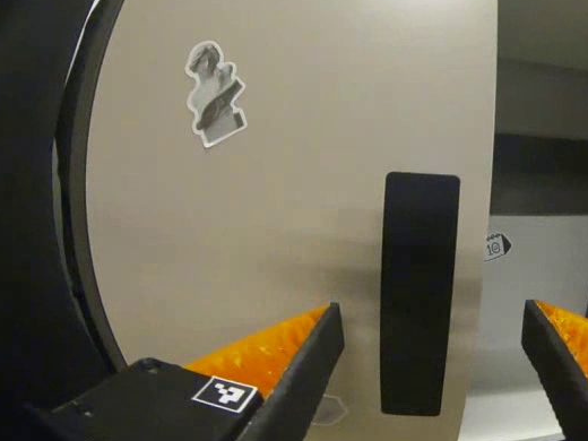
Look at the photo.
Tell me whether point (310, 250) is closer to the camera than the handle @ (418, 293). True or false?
false
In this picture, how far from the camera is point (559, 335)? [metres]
Roughly 0.098 m.
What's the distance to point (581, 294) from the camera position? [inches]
15.6 in from the camera.
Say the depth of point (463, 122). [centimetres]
Around 14.0 cm.
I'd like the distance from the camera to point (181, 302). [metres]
About 0.209 m from the camera.
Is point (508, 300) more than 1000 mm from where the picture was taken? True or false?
false
